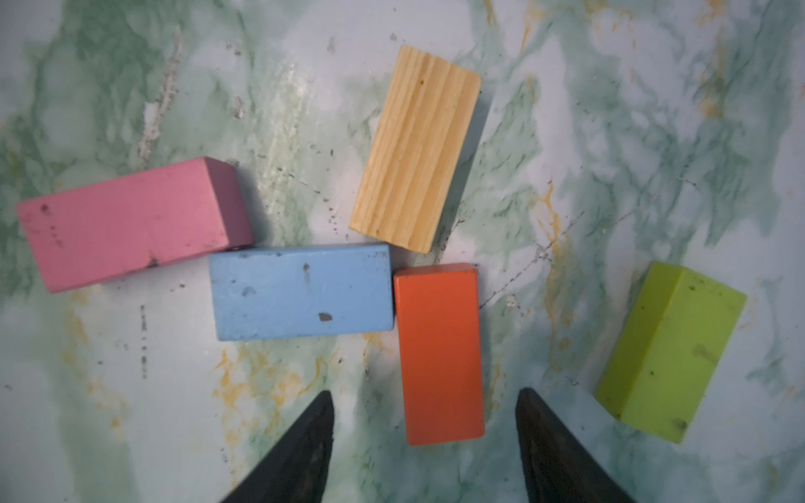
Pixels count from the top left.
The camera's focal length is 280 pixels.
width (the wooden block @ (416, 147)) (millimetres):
28
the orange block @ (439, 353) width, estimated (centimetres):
3
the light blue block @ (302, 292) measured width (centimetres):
3
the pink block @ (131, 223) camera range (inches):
4
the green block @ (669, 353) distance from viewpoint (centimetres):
11
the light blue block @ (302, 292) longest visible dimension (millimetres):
61
